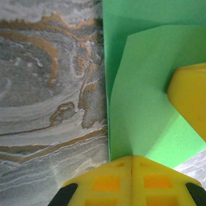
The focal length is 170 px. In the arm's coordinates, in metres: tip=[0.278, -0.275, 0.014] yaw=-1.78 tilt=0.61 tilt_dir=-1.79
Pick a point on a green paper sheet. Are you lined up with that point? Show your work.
Green paper sheet: at (161, 82)
Going straight down, the gripper lands at: (129, 164)
Error right in the picture ≈ 0.016 m
Error up in the picture ≈ 0.044 m
Picture right, in the arm's axes = (cos(yaw), sin(yaw)) = (cos(-1.78), sin(-1.78)) = (-0.208, -0.978)
Picture up, in the arm's axes = (-sin(yaw), cos(yaw)) = (0.978, -0.208)
Move = error right × picture right + error up × picture up = 0.016 × (-0.208, -0.978) + 0.044 × (0.978, -0.208) = (0.040, -0.025) m
Goal = tip + move = (0.278, -0.275) + (0.040, -0.025) = (0.318, -0.300) m
Length of the move = √(0.040² + (-0.025)²) = 0.047 m
Lined up (within 0.02 m)? 0.047 ≥ 0.02, so no
